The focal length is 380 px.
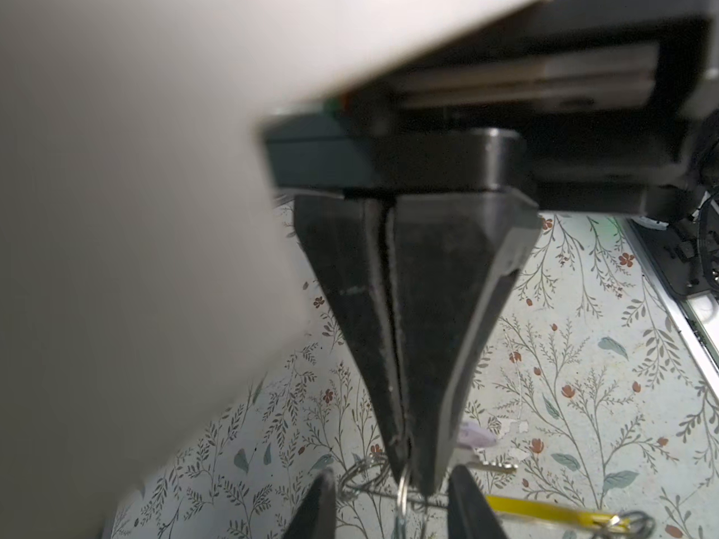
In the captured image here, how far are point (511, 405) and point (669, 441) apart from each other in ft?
0.423

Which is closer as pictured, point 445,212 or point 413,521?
point 445,212

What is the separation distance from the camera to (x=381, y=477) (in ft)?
1.287

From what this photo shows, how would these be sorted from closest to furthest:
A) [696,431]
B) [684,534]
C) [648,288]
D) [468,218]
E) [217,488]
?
[468,218]
[684,534]
[696,431]
[648,288]
[217,488]

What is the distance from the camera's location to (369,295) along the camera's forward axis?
0.081 m

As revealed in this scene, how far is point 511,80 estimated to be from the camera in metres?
0.063

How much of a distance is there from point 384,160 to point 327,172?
0.042ft

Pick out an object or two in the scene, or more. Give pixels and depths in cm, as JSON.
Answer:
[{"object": "yellow tag", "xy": [543, 509], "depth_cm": 31.1}, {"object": "pale-headed key", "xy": [483, 463], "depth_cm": 35.2}]

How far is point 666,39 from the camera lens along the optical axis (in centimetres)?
5.1

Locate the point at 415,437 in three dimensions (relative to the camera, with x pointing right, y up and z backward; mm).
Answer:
(14, -38, -91)

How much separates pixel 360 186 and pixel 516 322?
0.375m

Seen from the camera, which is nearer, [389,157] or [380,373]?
[389,157]

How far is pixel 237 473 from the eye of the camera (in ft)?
1.558

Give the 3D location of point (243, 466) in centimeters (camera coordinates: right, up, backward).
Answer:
(-14.1, -22.8, -47.6)

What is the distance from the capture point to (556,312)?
0.384 metres

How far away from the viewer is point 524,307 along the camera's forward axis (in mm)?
401

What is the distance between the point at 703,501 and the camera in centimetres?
26.9

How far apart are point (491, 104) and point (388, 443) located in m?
0.079
